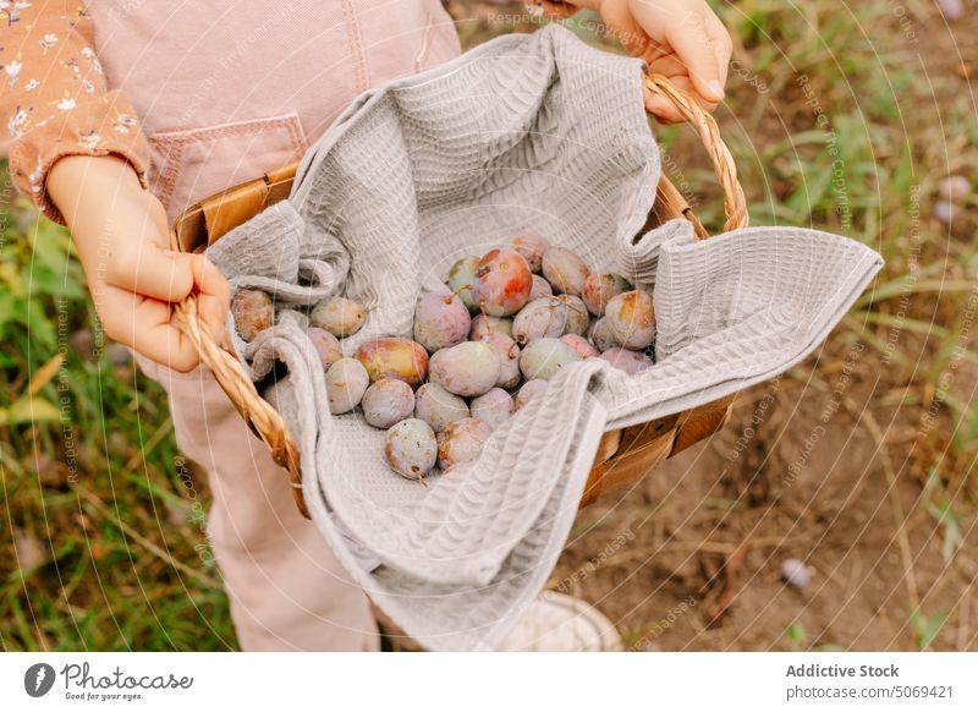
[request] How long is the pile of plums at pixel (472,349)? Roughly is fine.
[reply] Best guess, 22 centimetres.
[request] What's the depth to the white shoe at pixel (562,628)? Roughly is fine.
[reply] Around 94 centimetres.
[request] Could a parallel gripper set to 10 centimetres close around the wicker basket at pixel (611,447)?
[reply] nope
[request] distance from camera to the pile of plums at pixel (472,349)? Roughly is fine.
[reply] Around 71 centimetres.
